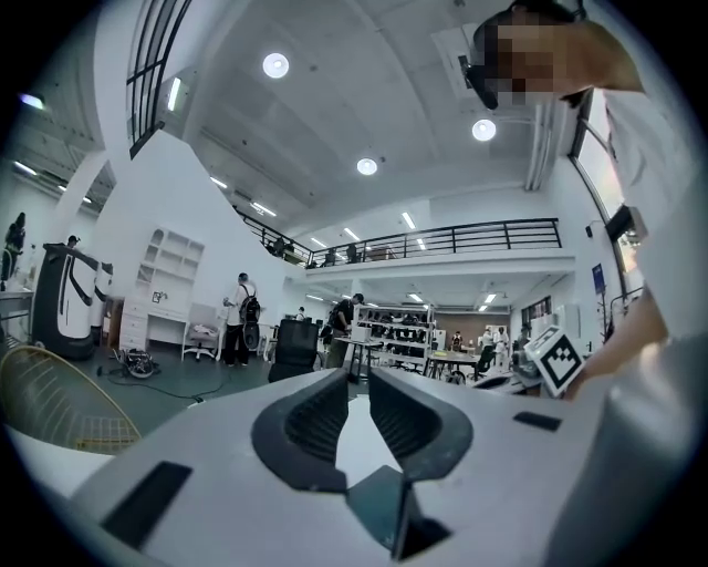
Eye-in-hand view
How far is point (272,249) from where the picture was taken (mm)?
approx. 5807 mm
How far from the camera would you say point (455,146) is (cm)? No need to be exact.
approx. 359 cm
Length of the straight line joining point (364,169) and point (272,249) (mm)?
approx. 4214 mm
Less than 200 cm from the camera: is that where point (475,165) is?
nope
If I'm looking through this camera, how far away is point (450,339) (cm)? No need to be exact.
approx. 720 cm
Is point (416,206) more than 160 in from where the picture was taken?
yep
